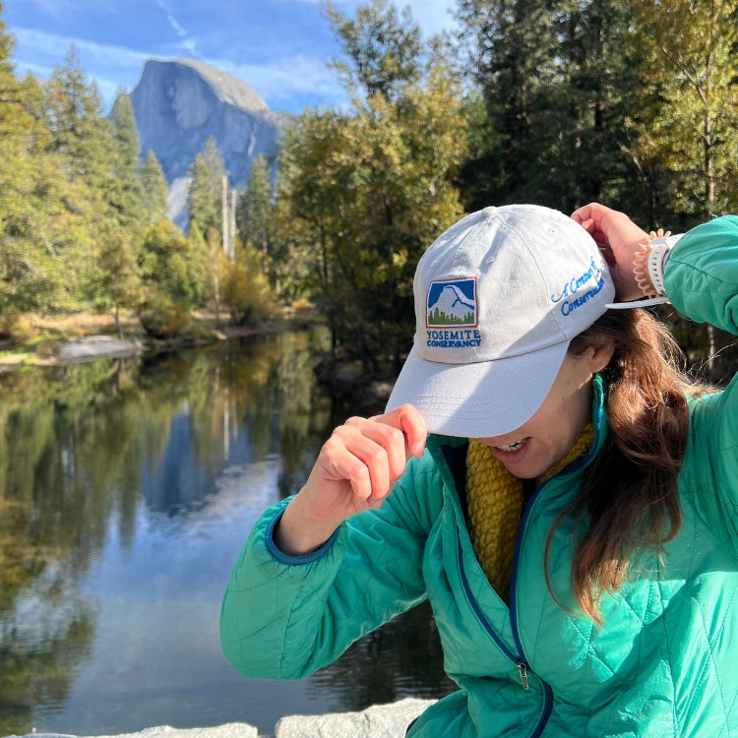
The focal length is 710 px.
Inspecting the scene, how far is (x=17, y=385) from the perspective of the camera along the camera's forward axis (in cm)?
1883

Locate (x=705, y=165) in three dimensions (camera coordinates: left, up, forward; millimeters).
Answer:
(-4624, 2796, 9703)

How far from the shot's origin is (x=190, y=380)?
20.6 m

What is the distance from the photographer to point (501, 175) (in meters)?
18.8

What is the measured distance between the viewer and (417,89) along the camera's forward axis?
1667 cm

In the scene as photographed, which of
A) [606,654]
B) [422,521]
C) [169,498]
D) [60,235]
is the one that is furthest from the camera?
[60,235]

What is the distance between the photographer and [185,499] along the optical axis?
9.73 meters

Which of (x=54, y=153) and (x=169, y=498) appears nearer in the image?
(x=169, y=498)

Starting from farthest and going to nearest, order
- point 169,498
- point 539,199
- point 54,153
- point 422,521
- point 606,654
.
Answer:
point 54,153, point 539,199, point 169,498, point 422,521, point 606,654

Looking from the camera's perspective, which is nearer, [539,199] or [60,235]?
[539,199]

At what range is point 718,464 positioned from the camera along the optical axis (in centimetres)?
110

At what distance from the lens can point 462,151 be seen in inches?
661

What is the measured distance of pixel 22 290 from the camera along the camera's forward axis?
1986 centimetres

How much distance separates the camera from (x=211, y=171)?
192 ft

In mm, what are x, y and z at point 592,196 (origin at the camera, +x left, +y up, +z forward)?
(-4725, 3645, 14883)

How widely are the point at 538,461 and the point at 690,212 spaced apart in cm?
1037

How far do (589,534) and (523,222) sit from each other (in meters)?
0.52

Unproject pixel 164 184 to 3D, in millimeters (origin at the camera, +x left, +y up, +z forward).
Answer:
(14751, 13329, 50938)

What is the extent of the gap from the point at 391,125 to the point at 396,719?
15063mm

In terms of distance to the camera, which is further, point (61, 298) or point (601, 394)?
point (61, 298)

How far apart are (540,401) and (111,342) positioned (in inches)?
1145

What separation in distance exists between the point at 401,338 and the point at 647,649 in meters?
18.0

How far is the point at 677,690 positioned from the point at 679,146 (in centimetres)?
1008
